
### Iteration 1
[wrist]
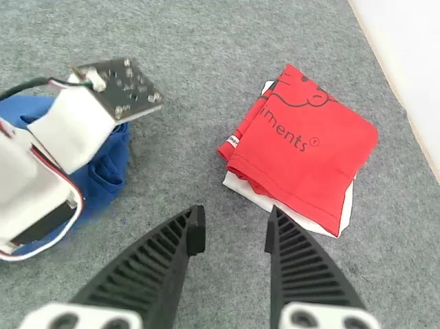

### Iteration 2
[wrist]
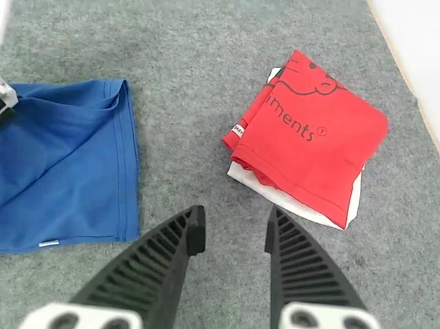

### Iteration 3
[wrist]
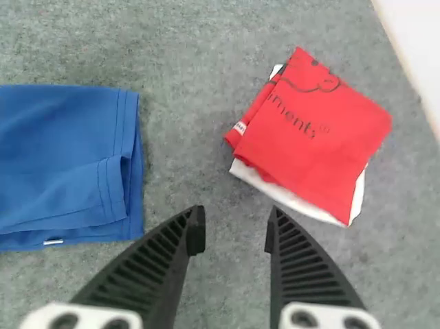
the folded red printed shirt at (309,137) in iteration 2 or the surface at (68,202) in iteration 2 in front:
surface at (68,202) in iteration 2
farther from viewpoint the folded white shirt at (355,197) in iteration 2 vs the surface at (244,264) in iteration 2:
folded white shirt at (355,197) in iteration 2
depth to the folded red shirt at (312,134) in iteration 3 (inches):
14.0
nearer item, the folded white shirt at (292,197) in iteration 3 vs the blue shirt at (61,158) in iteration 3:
blue shirt
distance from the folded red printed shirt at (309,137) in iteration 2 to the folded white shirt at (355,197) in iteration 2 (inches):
3.8
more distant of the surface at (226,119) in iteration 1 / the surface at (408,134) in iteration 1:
surface at (408,134) in iteration 1
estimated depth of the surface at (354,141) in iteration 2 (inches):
14.3
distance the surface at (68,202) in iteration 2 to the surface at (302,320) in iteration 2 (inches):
10.0
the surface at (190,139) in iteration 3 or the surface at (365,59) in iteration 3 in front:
surface at (190,139) in iteration 3
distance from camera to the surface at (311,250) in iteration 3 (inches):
4.1
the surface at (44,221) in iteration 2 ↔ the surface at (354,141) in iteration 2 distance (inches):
13.0
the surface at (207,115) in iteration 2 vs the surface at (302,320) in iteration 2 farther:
surface at (207,115) in iteration 2
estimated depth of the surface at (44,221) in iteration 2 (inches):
10.5
